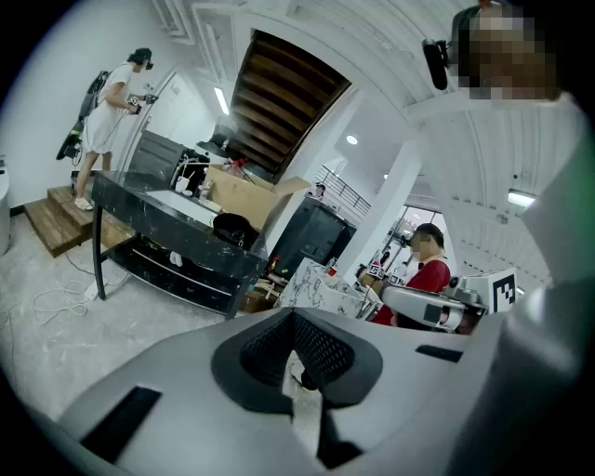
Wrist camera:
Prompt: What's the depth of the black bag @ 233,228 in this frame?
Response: The black bag @ 233,228 sits about 2.0 feet away.

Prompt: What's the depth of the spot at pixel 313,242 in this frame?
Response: The spot at pixel 313,242 sits about 4.9 feet away.

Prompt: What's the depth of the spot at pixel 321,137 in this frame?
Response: The spot at pixel 321,137 sits about 4.6 feet away.

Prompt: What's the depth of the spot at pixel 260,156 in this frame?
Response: The spot at pixel 260,156 sits about 8.5 feet away.

